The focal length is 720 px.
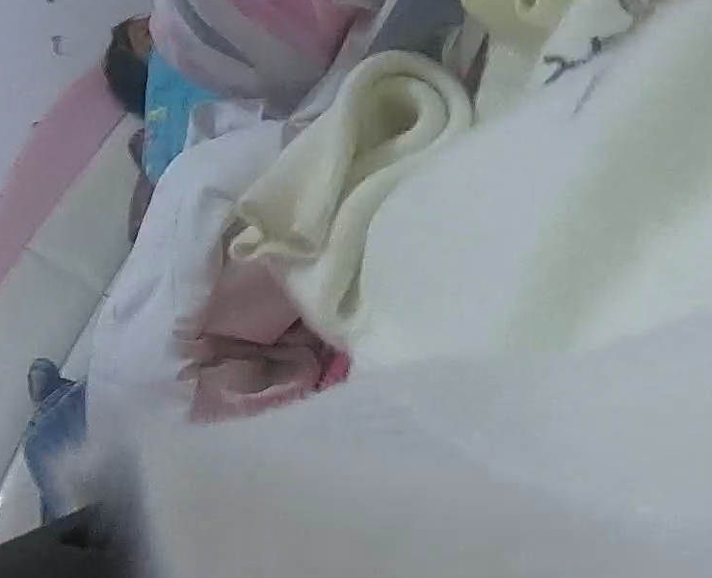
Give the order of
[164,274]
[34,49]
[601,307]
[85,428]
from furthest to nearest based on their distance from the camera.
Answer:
[34,49] → [85,428] → [164,274] → [601,307]

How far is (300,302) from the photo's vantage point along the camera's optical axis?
39.2cm

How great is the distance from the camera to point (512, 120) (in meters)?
0.24

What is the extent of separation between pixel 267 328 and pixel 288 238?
111mm

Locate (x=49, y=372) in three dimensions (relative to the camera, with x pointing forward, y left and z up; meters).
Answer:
(0.746, 0.344, -0.093)

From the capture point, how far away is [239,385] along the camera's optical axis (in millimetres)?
477

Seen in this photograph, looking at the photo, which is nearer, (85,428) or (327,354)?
(327,354)

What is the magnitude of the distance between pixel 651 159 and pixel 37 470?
26.38 inches

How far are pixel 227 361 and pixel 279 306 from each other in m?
0.05

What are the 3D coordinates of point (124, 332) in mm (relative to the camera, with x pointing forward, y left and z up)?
(514, 172, -33)

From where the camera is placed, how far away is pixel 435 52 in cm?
41.7

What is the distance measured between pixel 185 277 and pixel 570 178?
1.100ft

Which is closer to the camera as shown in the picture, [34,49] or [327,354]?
[327,354]

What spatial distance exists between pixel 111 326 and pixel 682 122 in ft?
1.55

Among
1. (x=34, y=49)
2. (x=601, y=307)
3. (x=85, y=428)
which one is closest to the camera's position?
(x=601, y=307)

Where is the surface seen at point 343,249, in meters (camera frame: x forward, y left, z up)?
(0.388, 0.007, 0.021)

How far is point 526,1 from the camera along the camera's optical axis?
13.43 inches

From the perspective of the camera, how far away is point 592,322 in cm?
17.7

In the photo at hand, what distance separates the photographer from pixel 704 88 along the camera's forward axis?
0.481 ft

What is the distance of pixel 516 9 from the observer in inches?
13.55

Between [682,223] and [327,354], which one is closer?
[682,223]

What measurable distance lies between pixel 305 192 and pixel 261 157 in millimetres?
80

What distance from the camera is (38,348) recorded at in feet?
4.31
